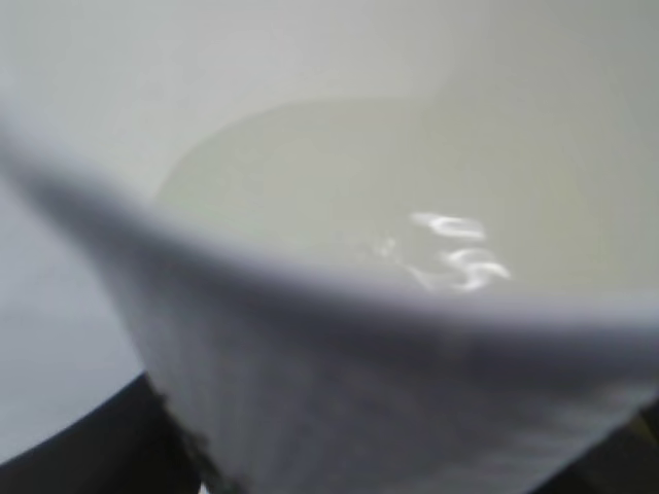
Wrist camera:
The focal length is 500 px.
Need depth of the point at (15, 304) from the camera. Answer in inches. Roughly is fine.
Its depth is about 14 in.
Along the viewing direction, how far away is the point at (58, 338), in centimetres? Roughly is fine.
It's 34 cm away.
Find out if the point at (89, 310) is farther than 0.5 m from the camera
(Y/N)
N
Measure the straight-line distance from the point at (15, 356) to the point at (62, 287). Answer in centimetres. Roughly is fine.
About 6 cm.
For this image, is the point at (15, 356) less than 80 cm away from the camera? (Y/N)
Y
